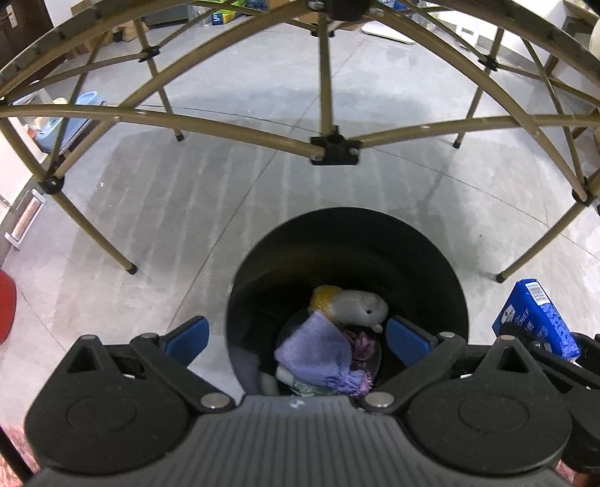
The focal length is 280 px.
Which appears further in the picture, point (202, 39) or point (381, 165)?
point (202, 39)

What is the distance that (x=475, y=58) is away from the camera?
1.14 m

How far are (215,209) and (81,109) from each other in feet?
1.45

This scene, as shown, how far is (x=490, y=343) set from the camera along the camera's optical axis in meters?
0.46

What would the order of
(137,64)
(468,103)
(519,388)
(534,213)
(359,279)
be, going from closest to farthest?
(519,388) → (359,279) → (534,213) → (468,103) → (137,64)

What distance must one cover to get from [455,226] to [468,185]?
0.521 feet

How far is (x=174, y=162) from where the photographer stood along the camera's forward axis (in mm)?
705

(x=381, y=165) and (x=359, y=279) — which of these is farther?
(x=381, y=165)

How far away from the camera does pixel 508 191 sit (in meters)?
0.64

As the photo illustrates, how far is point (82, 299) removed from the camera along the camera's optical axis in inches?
20.56

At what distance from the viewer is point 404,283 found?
1.104 ft

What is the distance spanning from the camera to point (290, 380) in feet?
1.33

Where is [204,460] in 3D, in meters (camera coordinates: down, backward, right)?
(0.039, -0.039, -0.018)

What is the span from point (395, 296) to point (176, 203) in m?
0.54

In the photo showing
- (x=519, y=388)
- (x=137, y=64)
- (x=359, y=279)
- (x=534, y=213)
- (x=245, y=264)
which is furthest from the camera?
(x=137, y=64)

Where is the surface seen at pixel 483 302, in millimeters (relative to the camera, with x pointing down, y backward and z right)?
(112, -503, 399)

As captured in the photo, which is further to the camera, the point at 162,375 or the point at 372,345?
the point at 372,345

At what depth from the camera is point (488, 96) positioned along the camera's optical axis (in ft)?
2.93

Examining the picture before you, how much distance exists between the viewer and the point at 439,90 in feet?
2.90

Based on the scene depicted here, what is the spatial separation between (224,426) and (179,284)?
544 millimetres

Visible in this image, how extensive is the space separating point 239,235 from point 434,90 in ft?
3.08

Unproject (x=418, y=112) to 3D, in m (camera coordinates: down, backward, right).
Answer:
(-0.460, -0.794, 0.398)

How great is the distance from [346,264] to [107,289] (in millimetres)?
536
